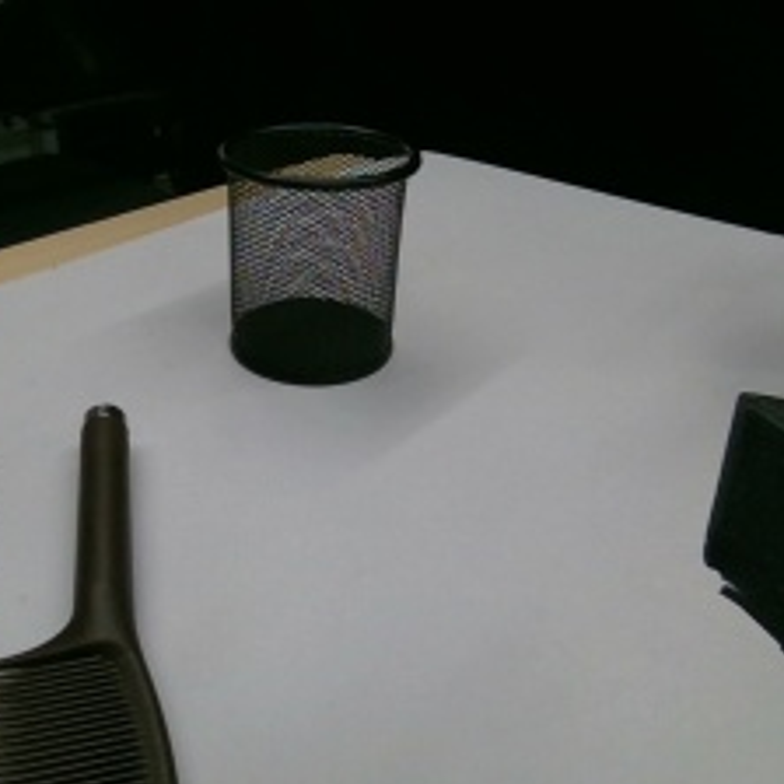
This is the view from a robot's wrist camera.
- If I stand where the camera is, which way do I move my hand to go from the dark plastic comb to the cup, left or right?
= right
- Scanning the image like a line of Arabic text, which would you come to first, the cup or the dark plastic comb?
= the cup
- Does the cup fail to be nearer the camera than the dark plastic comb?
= yes
